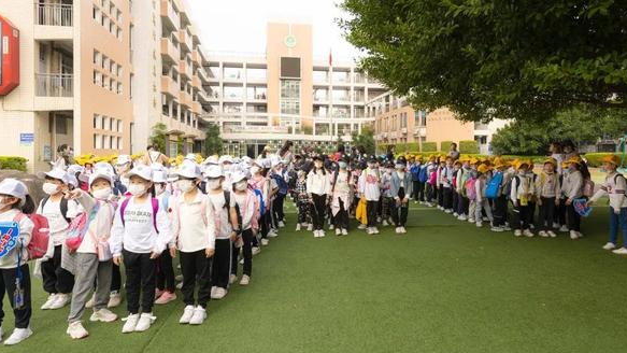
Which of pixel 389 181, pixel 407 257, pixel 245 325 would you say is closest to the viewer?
pixel 245 325

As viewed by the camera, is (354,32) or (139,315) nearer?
(139,315)

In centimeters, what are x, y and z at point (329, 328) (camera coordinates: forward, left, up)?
(472, -17, -162)

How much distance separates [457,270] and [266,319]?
340 cm

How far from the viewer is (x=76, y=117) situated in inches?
756

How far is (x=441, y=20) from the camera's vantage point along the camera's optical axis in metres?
6.16

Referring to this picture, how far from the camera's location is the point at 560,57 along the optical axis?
5786 mm

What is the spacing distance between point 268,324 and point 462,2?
4658 mm

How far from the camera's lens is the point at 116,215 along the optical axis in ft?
16.0

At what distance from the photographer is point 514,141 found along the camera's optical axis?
35.9 m

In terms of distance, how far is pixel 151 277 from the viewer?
485 centimetres

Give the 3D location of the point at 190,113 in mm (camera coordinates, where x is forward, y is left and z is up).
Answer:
(46304, 12867, 6600)

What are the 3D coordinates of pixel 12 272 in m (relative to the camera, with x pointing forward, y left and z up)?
(4.40, 3.03, -0.97)

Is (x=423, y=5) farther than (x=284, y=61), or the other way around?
(x=284, y=61)

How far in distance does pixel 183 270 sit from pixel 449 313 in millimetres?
3103

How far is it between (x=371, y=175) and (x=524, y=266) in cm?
391

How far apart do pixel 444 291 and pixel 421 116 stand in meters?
45.4

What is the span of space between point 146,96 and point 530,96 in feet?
82.8

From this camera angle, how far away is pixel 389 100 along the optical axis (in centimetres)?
5919

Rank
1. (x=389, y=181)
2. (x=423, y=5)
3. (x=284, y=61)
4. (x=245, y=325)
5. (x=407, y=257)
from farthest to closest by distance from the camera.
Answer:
(x=284, y=61) > (x=389, y=181) > (x=407, y=257) > (x=423, y=5) > (x=245, y=325)

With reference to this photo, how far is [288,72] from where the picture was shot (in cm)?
6681

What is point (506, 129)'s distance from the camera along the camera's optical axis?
3608cm

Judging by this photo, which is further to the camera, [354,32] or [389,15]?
[354,32]
